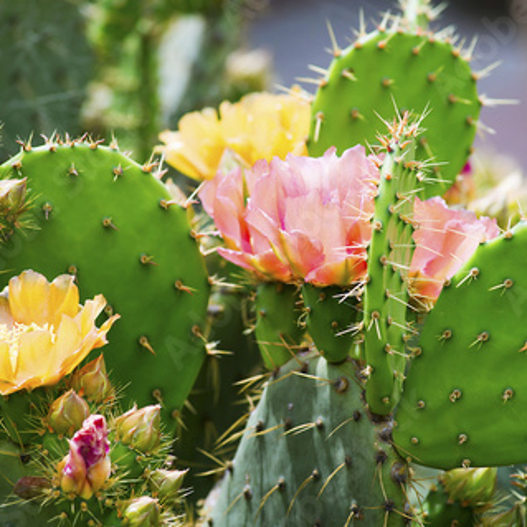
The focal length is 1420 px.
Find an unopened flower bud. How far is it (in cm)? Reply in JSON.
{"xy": [86, 460], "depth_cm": 52.8}
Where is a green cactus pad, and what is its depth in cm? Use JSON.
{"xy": [394, 263], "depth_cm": 56.8}
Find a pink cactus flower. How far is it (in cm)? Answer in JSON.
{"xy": [298, 217], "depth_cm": 58.3}
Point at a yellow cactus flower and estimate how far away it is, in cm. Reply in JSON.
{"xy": [22, 332], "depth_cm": 56.4}
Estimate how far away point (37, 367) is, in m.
0.550
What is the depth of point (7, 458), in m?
0.569
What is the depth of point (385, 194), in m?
0.560
